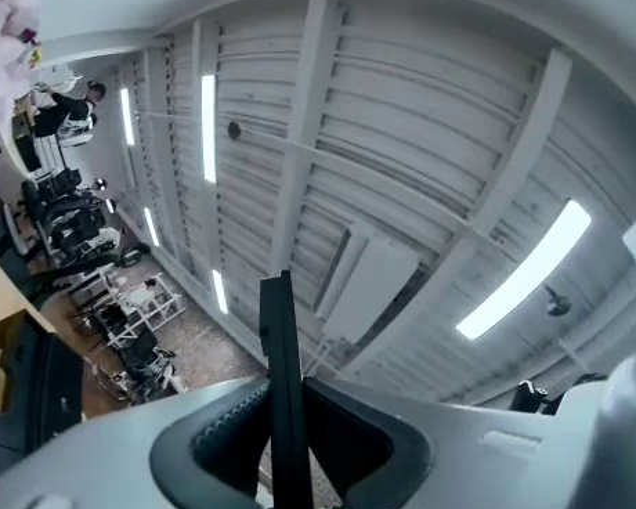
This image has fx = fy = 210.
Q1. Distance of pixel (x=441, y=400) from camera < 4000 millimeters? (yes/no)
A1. Yes.

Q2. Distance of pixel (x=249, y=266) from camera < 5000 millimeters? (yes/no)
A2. Yes.

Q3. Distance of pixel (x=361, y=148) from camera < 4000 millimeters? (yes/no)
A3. Yes.

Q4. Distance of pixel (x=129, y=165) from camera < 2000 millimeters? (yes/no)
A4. No.

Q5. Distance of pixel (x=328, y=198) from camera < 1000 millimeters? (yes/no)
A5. No.

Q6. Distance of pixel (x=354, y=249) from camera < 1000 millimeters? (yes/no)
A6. No.

